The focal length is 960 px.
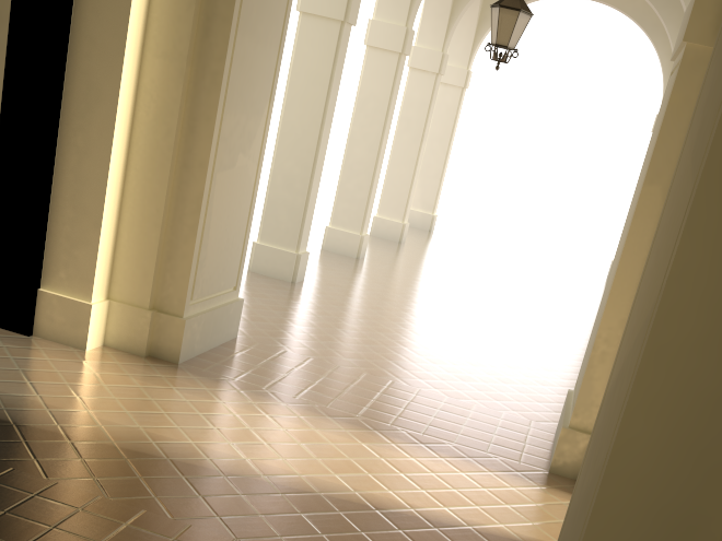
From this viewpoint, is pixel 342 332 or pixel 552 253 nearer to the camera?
pixel 342 332

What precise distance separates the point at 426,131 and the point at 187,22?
1307 cm

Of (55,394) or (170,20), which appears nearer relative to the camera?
(55,394)

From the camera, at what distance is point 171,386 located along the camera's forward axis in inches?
322

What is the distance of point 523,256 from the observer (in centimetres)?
2449

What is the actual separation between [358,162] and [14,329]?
31.8ft

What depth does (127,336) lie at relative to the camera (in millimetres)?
8850

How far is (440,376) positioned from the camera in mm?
10571

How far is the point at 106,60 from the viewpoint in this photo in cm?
832

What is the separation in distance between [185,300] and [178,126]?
59.3 inches

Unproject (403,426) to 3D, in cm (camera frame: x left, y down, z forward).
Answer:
(-38, 139, 848)

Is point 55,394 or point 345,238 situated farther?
point 345,238

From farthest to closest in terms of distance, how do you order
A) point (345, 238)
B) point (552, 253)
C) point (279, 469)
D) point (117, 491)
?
point (552, 253)
point (345, 238)
point (279, 469)
point (117, 491)

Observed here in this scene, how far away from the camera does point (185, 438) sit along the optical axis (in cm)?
703

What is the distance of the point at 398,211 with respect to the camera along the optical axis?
21386mm

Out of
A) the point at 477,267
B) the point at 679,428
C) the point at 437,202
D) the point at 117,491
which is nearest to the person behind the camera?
the point at 679,428

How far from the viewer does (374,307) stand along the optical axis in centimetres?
1358

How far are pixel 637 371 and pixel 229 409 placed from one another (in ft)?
16.2

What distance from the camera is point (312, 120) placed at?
1373cm

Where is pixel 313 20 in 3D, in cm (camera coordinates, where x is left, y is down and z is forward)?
(63, -329, 1359)

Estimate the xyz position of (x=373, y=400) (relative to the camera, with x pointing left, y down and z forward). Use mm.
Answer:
(-119, 1235, 9080)

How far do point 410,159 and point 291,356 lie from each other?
465 inches

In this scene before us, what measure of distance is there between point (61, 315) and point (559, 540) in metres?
5.36
